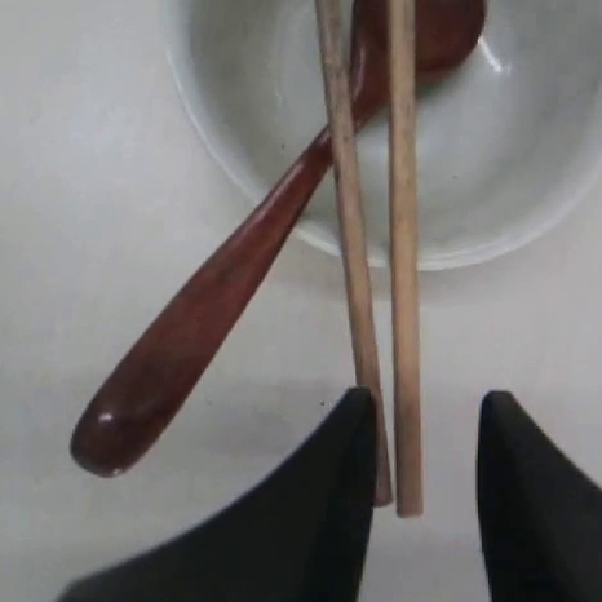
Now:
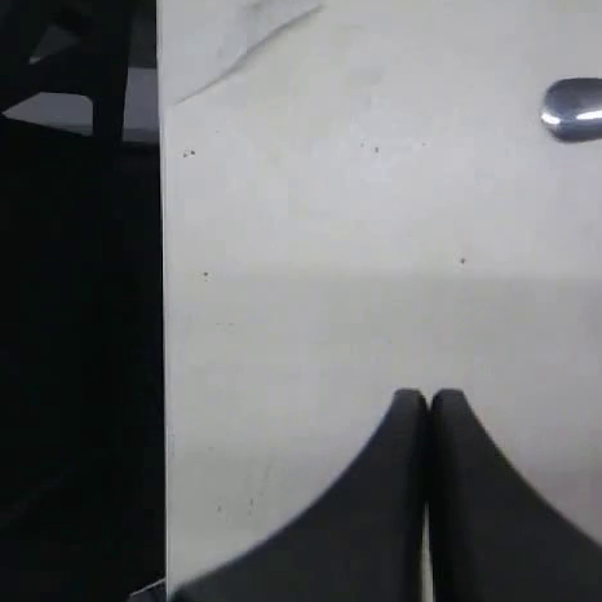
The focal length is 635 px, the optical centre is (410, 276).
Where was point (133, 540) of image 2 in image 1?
out of view
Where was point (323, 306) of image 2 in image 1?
out of view
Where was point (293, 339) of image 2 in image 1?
out of view
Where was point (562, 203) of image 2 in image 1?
out of view
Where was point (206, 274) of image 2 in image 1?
out of view
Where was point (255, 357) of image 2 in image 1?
out of view
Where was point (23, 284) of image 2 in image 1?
out of view
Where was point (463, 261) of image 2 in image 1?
out of view
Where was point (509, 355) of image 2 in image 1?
out of view
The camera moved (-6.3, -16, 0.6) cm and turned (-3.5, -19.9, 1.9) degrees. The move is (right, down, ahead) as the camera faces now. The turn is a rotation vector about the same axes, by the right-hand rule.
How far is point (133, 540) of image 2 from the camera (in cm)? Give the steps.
Same point in image 1: out of view, so can't triangulate
Estimated depth ≈ 23.9 cm
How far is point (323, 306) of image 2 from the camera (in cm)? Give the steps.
Same point in image 1: out of view, so can't triangulate
Estimated depth ≈ 21.5 cm
